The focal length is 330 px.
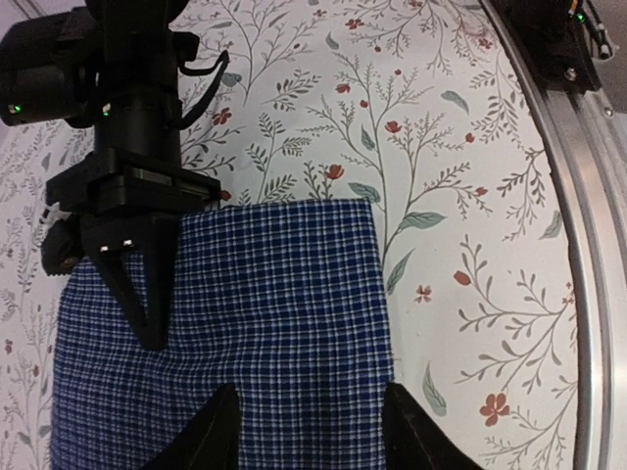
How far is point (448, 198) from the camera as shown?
0.664 ft

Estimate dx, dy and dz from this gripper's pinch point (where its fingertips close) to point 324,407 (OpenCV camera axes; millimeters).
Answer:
(7, 37, 58)

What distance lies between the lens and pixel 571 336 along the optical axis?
0.153m

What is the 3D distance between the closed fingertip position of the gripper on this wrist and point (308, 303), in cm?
7.9

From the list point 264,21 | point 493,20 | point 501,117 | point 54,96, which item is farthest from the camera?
point 264,21

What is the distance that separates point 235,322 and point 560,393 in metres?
0.195

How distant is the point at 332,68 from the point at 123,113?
0.179 meters

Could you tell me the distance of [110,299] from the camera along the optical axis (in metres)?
0.184

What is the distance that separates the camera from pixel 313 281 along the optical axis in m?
0.174

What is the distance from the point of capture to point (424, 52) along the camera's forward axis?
25.7 centimetres

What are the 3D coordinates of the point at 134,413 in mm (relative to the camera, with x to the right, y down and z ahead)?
(-103, 107, 157)

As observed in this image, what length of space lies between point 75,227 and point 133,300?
84 millimetres

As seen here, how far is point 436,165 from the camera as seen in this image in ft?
0.697

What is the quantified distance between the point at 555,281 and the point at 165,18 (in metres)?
0.265

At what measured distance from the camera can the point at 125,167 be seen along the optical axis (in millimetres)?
139

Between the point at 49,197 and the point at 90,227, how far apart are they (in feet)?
0.101

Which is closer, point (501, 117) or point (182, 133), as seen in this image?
point (501, 117)

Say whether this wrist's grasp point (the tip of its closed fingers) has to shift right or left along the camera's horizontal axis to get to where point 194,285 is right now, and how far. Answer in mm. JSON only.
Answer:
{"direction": "left", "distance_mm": 63}

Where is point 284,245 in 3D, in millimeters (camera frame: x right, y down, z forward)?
(-14, 8, 177)

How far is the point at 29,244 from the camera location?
26.6cm

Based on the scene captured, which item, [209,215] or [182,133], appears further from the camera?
[182,133]

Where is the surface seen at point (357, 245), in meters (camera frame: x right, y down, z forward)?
(0.025, 0.008, 0.179)

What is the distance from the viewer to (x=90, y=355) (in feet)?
0.561

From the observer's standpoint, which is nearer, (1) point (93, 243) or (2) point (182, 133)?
(1) point (93, 243)

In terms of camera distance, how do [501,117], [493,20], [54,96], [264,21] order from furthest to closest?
[264,21] > [493,20] > [501,117] > [54,96]

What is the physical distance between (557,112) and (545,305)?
0.161 m

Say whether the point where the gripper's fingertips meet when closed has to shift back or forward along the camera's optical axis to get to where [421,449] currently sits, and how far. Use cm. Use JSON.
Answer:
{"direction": "back", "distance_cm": 3.5}
